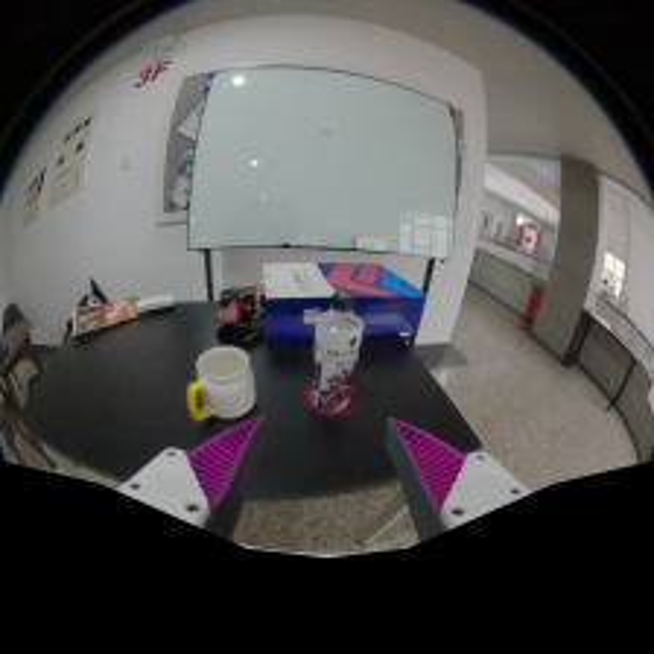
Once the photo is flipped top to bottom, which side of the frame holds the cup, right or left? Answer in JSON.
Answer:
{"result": "left"}
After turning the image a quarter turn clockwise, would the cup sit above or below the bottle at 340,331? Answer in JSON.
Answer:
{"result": "above"}
